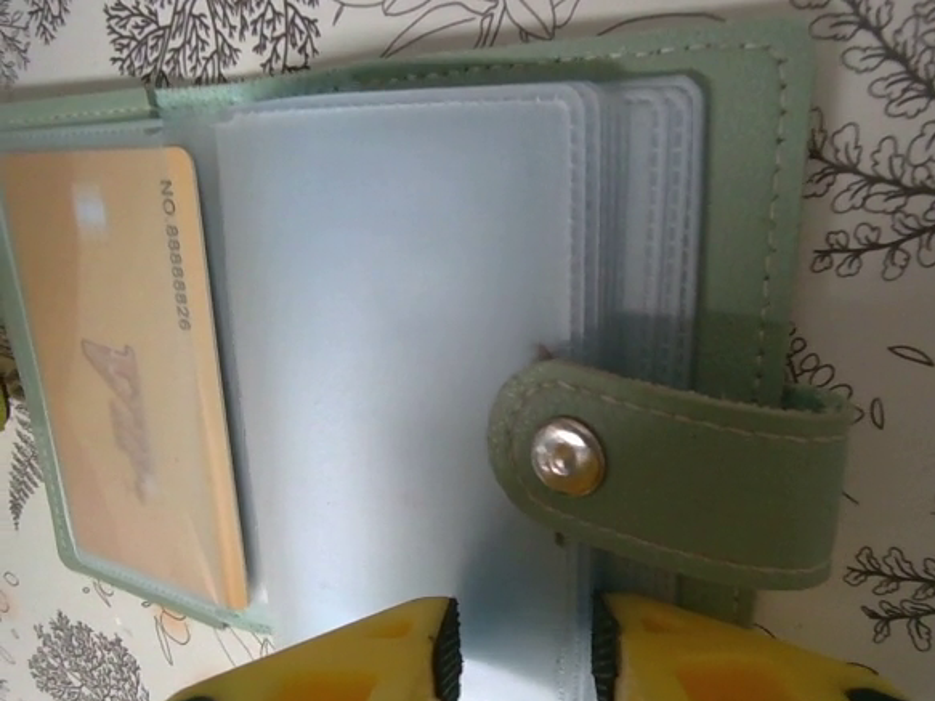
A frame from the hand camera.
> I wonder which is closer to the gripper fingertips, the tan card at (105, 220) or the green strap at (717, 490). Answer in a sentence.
The green strap is nearest.
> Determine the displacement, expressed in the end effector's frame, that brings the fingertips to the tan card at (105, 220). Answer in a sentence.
Move 7.3 cm left, 5.2 cm up and 4.1 cm forward.
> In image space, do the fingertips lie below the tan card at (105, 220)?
Yes.
